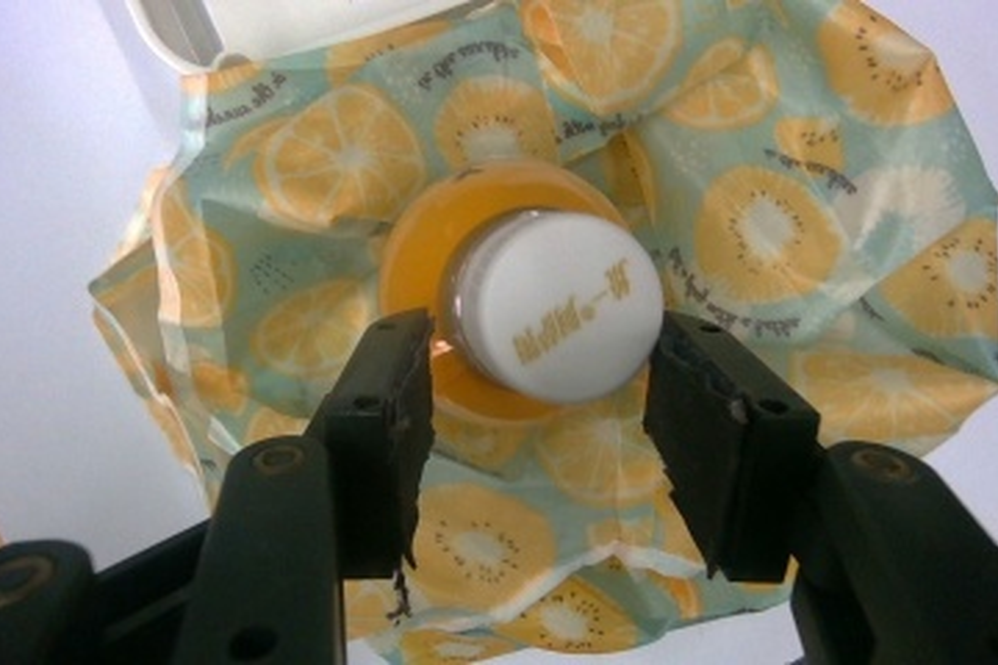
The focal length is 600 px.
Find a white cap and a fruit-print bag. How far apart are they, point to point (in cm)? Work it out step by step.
White cap: pixel (558, 289), depth ≈ 8.8 cm
Fruit-print bag: pixel (752, 117), depth ≈ 20.7 cm
Offset across the image ≈ 10.7 cm
Depth offset = 20.7 − 8.8 = 11.9 cm
Total distance = √(offset across the image² + depth offset²) = √(10.7² + 11.9²) = 16.0 cm
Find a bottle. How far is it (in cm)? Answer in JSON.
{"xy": [517, 256], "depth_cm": 8.1}
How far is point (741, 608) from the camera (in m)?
0.219
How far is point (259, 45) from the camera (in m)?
0.231
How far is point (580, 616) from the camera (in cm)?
20.7
